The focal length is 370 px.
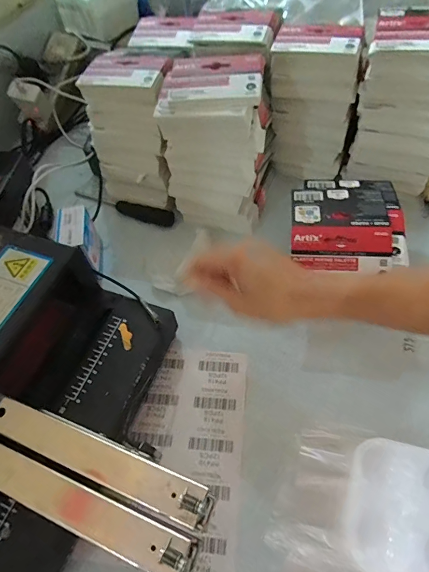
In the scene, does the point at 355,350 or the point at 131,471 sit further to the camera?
the point at 355,350

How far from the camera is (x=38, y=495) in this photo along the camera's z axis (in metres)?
0.25

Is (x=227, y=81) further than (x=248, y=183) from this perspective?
No

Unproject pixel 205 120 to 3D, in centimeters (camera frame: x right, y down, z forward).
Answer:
(-1.0, -18.0, 40.6)

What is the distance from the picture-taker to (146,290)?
46.1cm

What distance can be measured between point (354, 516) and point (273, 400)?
138 millimetres

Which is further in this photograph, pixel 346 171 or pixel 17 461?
pixel 346 171

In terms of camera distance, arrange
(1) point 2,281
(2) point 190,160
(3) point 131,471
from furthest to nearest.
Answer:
(2) point 190,160 > (1) point 2,281 > (3) point 131,471

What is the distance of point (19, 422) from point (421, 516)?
29.2 cm

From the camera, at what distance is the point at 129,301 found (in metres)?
0.41

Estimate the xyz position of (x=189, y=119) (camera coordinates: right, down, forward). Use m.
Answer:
(-0.028, -0.182, 0.409)

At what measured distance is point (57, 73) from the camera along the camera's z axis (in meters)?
0.66

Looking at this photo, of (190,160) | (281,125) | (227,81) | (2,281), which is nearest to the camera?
(2,281)

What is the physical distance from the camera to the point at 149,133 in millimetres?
464

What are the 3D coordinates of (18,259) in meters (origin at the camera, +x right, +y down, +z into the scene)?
(-0.186, -0.025, 0.356)

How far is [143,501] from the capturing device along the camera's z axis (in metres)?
0.24

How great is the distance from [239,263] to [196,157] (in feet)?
0.64

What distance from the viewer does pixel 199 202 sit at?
0.49 m

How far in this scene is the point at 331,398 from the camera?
1.243ft

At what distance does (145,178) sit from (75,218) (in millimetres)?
109

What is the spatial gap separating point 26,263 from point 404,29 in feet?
1.53

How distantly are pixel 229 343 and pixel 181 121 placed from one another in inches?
9.90

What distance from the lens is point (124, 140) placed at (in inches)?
18.91
